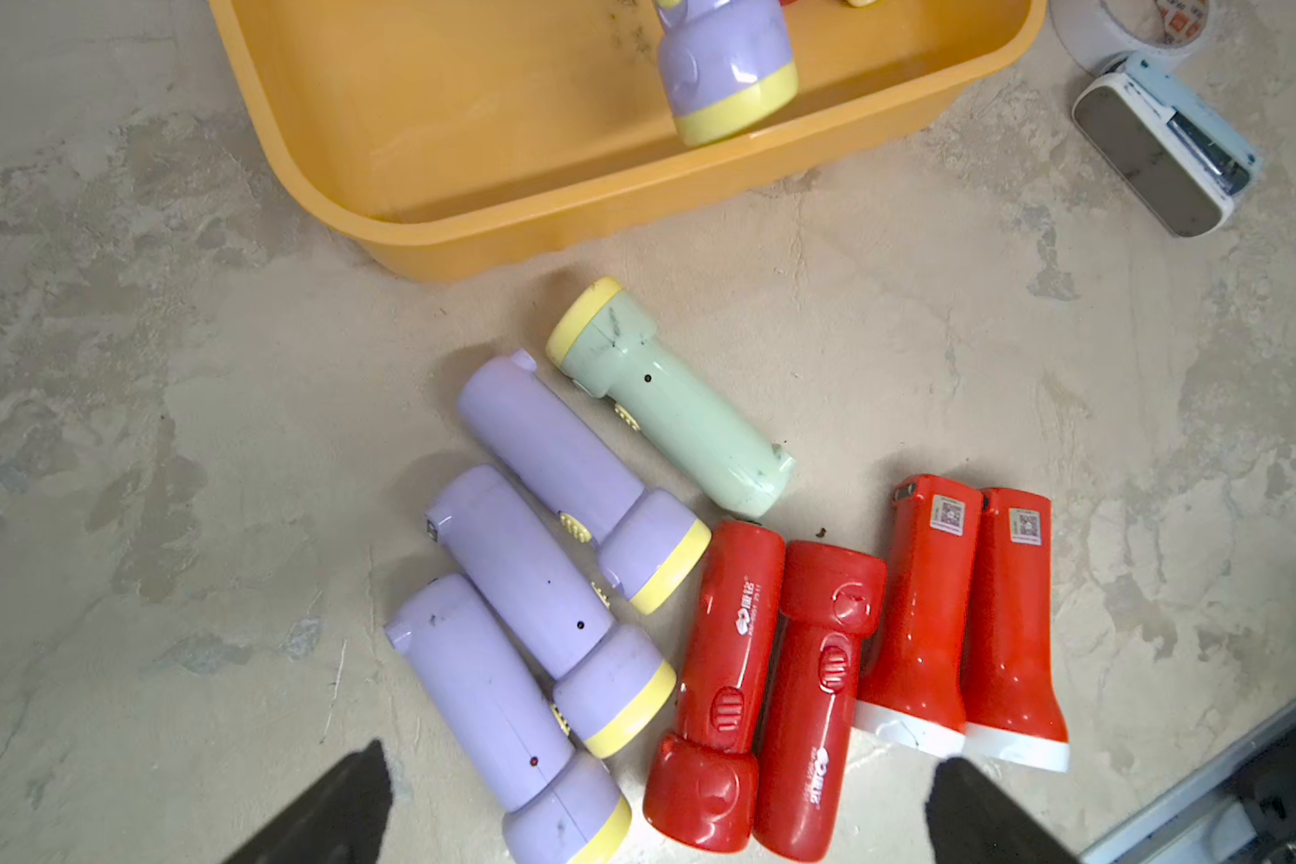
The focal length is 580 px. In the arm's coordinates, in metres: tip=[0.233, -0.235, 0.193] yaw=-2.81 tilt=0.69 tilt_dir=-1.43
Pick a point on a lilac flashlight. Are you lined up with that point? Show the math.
Lilac flashlight: at (651, 538)
Spot straight below the gripper: (613, 677)
Offset right in the picture ≈ 0.014 m
Offset up in the picture ≈ 0.050 m
Picture right, in the arm's axes = (cos(yaw), sin(yaw)) = (cos(-2.81), sin(-2.81)) = (-0.946, -0.326)
Picture up, in the arm's axes = (-sin(yaw), cos(yaw)) = (0.326, -0.946)
Move = offset right · picture right + offset up · picture up = 0.014 · (-0.946, -0.326) + 0.050 · (0.326, -0.946) = (0.003, -0.052) m
Goal = tip + move = (0.233, -0.235) + (0.003, -0.052) = (0.236, -0.287) m
Distance to move = √(0.003² + (-0.052)²) = 0.052 m
Lined up (within 0.02 m)? 0.052 ≥ 0.02, so no
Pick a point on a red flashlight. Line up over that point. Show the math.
Red flashlight: at (831, 578)
Spot straight below the gripper: (613, 677)
Offset right in the picture ≈ 0.091 m
Offset up in the picture ≈ 0.035 m
Picture right, in the arm's axes = (cos(yaw), sin(yaw)) = (cos(-2.81), sin(-2.81)) = (-0.946, -0.326)
Picture up, in the arm's axes = (-sin(yaw), cos(yaw)) = (0.326, -0.946)
Move = offset right · picture right + offset up · picture up = 0.091 · (-0.946, -0.326) + 0.035 · (0.326, -0.946) = (-0.075, -0.063) m
Goal = tip + move = (0.233, -0.235) + (-0.075, -0.063) = (0.158, -0.298) m
Distance to move = √((-0.075)² + (-0.063)²) = 0.098 m
Lined up before moving (within 0.02 m)? 0.098 ≥ 0.02, so no
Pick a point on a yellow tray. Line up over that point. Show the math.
Yellow tray: at (455, 96)
Spot straight below the gripper: (613, 677)
Offset right in the picture ≈ -0.080 m
Offset up in the picture ≈ 0.259 m
Picture right, in the arm's axes = (cos(yaw), sin(yaw)) = (cos(-2.81), sin(-2.81)) = (-0.946, -0.326)
Picture up, in the arm's axes = (-sin(yaw), cos(yaw)) = (0.326, -0.946)
Move = offset right · picture right + offset up · picture up = -0.080 · (-0.946, -0.326) + 0.259 · (0.326, -0.946) = (0.160, -0.219) m
Goal = tip + move = (0.233, -0.235) + (0.160, -0.219) = (0.393, -0.454) m
Distance to move = √(0.160² + (-0.219)²) = 0.271 m
Lined up before moving (within 0.02 m)? 0.271 ≥ 0.02, so no
